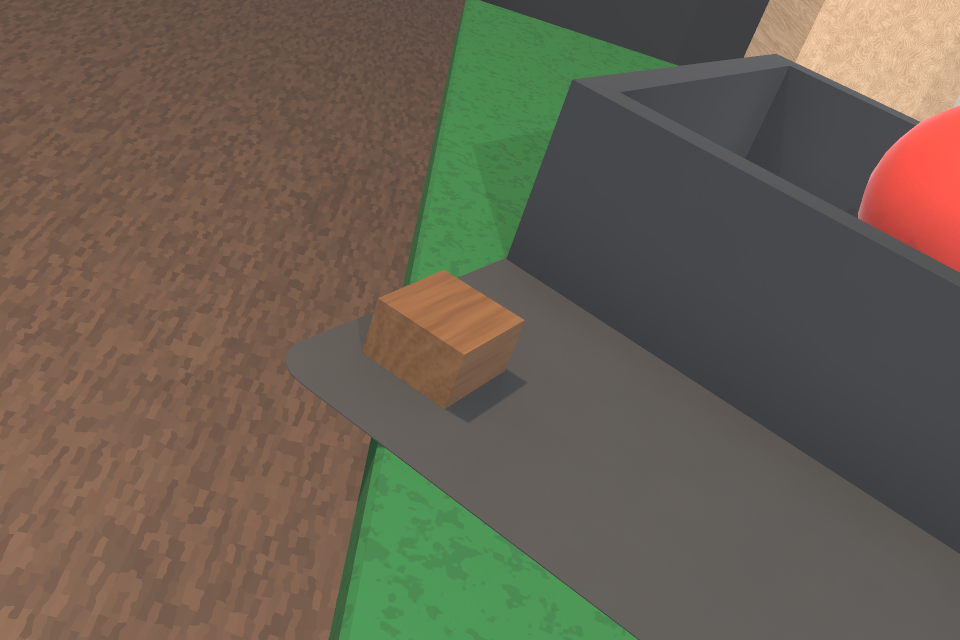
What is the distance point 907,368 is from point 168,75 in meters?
1.972

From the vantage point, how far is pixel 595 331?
364 mm

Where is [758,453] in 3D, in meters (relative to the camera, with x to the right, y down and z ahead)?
(0.091, 0.044, 0.328)

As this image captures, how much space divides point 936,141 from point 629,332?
11.9 centimetres

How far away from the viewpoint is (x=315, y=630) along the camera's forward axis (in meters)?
0.997

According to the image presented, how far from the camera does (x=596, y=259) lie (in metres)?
0.366

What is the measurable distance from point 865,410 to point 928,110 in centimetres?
164.4

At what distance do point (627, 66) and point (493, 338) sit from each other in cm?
45.5

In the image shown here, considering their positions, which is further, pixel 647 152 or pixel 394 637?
pixel 647 152

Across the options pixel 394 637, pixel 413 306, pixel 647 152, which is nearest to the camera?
pixel 394 637

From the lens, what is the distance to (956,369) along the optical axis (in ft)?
0.989

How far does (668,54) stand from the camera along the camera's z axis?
325.6 centimetres

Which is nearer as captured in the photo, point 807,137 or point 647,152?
point 647,152

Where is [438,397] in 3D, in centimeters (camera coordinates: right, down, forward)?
(-1.2, 2.3, 29.5)

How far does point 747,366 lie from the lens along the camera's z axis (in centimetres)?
34.2

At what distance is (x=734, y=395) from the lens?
13.67 inches

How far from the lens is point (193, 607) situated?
3.202 ft

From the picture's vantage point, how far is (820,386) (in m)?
0.328

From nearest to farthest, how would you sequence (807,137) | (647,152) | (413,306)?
(413,306) < (647,152) < (807,137)

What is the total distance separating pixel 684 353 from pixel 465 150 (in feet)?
0.561

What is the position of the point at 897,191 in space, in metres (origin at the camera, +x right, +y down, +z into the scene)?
(0.134, -0.041, 0.321)

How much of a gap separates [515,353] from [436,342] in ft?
0.167
